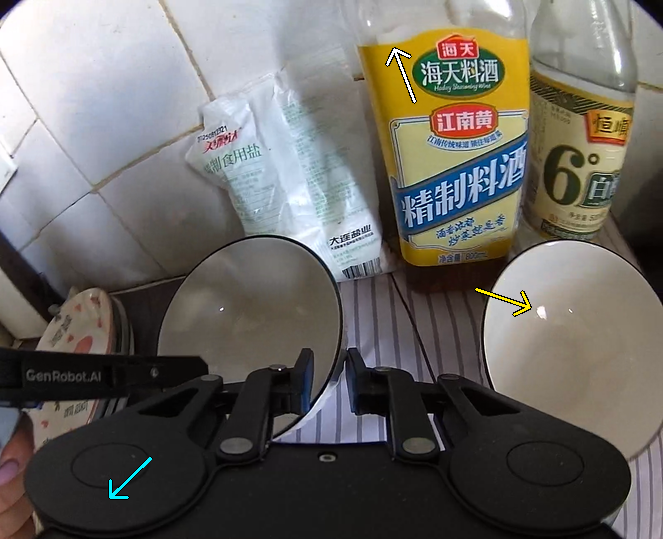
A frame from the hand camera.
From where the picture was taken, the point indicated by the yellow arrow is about 13.7 centimeters away.
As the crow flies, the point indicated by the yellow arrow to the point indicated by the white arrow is 13.7 centimeters.
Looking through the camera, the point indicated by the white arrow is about 8.4 centimeters away.
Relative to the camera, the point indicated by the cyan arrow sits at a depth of 3.4 centimeters.
